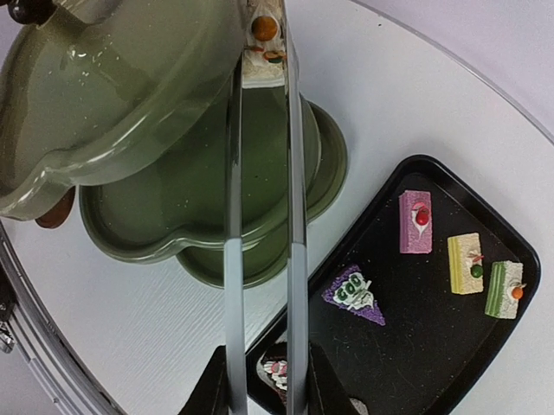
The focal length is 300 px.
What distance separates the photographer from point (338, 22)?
0.380m

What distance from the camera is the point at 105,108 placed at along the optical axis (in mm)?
113

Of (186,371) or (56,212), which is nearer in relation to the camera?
(186,371)

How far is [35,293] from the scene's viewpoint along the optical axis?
389 mm

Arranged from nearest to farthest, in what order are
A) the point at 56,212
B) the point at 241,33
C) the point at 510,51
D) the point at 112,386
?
the point at 241,33, the point at 510,51, the point at 112,386, the point at 56,212

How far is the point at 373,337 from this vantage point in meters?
0.301

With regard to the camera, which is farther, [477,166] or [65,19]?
[477,166]

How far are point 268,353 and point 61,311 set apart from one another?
33.6 cm

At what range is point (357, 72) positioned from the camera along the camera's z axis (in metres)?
0.360

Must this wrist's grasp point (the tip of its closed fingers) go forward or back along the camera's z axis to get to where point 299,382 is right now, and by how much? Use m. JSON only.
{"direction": "back", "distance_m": 0.024}

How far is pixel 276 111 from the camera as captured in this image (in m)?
0.213

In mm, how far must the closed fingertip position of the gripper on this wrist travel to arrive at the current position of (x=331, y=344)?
247

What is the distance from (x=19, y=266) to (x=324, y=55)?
24.56 inches

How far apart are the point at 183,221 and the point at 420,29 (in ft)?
1.395

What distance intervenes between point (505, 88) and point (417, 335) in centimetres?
36.6

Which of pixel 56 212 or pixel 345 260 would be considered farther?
pixel 56 212

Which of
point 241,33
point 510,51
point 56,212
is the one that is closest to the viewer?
point 241,33

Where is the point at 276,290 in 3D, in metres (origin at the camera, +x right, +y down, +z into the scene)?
(0.006, 0.093, 0.329)

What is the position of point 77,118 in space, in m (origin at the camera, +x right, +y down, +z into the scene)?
(-0.093, -0.044, 0.118)

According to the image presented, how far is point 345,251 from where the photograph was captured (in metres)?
0.315

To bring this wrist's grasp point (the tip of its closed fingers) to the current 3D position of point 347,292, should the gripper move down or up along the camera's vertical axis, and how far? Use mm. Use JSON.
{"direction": "down", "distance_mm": 31}

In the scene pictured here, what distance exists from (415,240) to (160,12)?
29.0 centimetres

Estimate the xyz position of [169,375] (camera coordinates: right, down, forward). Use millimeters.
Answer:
(-132, 218, 329)

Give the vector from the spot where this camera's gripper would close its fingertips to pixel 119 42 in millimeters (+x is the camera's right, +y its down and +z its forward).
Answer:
(-74, -133, 24)

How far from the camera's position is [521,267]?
0.252m

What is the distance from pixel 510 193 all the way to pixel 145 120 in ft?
1.343

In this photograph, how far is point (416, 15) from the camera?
0.337 metres
